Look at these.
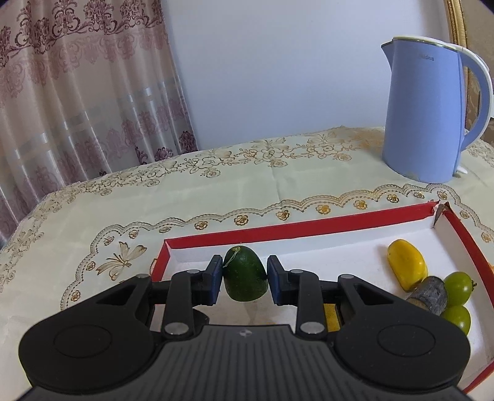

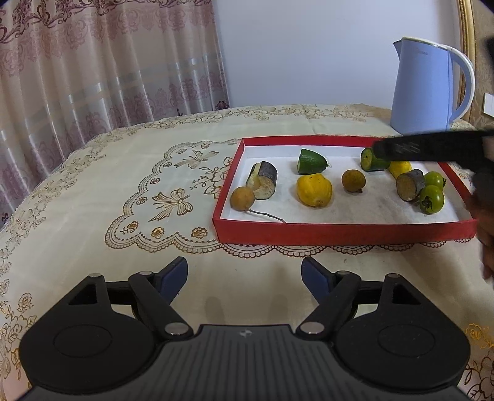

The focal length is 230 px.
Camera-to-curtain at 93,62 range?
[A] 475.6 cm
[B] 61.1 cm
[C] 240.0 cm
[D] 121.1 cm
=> [B]
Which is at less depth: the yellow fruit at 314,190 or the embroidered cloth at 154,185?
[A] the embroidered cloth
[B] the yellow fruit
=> [B]
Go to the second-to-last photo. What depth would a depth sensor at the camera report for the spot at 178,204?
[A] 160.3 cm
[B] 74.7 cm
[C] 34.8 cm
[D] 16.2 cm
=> [C]
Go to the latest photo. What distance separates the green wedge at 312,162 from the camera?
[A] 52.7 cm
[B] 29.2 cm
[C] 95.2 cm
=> [B]
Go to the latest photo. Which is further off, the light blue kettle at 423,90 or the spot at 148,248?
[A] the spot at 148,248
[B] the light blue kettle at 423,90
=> [B]
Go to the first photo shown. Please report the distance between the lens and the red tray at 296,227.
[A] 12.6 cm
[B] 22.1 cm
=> [B]
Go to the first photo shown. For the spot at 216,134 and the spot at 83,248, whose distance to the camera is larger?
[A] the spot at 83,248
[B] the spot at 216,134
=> [B]
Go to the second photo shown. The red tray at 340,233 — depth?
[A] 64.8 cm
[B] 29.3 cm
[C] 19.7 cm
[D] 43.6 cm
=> [C]
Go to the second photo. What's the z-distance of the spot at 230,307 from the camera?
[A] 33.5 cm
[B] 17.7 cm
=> [B]
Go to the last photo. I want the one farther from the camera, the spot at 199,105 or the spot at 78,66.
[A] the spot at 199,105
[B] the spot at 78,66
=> [A]
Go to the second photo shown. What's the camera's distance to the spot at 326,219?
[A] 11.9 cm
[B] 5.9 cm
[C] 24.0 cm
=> [C]
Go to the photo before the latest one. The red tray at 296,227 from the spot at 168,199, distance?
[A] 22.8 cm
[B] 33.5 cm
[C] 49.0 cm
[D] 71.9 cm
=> [A]
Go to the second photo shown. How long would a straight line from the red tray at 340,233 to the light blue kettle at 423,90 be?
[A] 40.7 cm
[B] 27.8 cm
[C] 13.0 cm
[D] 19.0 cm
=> [A]
